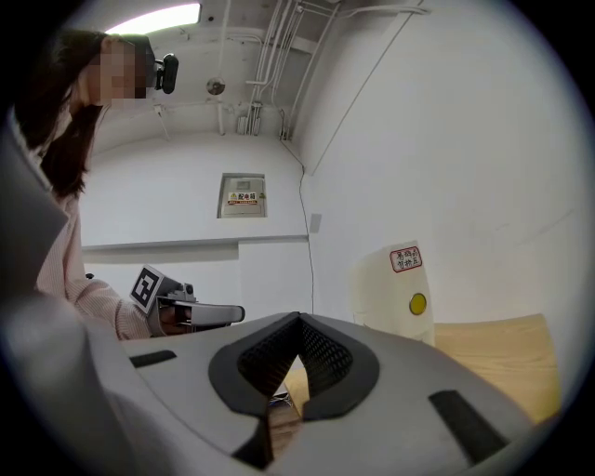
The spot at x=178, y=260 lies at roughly 40 inches from the camera.
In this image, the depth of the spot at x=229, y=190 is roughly 51 inches.
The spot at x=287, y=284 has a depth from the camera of 45 inches.
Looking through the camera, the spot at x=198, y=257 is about 43 inches away.
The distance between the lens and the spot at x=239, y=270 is 43 inches.
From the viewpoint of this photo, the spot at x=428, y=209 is 18 inches away.
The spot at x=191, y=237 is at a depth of 40 inches.
